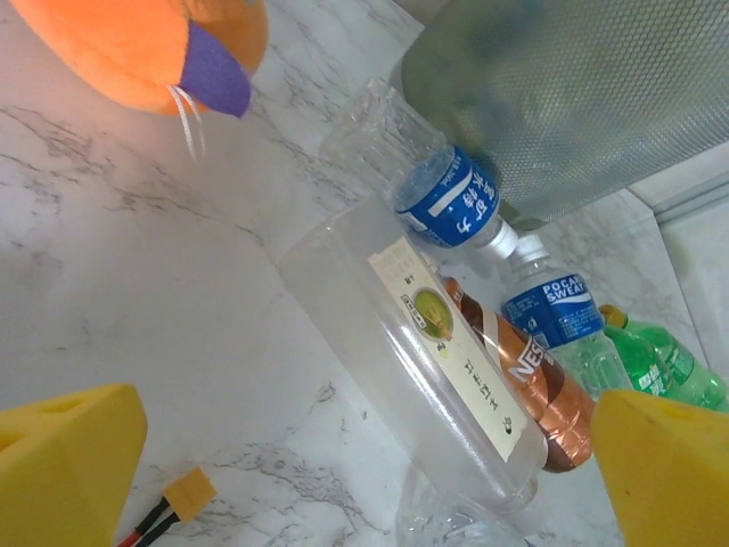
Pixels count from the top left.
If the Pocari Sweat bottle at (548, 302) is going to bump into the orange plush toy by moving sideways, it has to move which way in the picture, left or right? left
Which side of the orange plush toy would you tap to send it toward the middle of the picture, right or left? left
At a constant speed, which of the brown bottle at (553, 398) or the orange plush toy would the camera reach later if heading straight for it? the brown bottle
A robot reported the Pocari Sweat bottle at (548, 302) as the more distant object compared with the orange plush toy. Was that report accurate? yes
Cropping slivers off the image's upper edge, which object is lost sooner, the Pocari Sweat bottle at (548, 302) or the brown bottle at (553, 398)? the Pocari Sweat bottle
